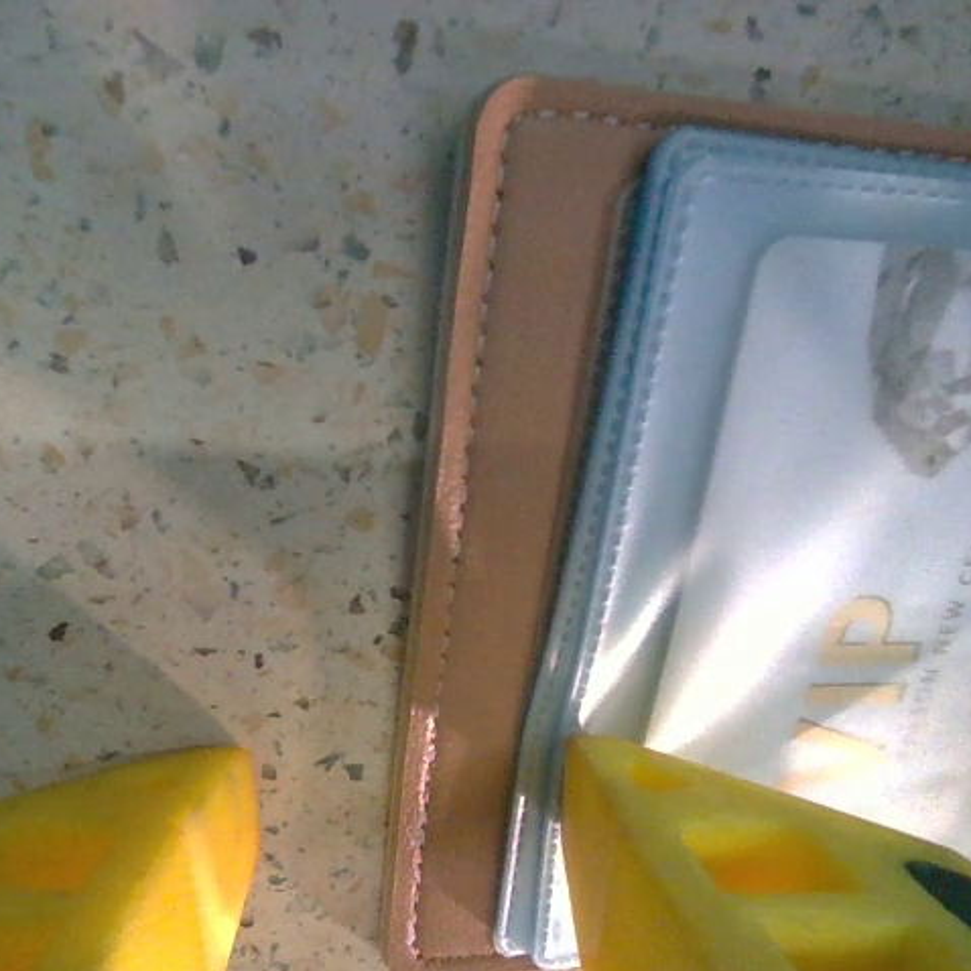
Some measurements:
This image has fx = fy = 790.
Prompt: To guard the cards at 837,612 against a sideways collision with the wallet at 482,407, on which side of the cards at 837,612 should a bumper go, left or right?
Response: left

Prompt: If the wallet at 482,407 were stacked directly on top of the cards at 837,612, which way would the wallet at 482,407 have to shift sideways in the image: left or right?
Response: right

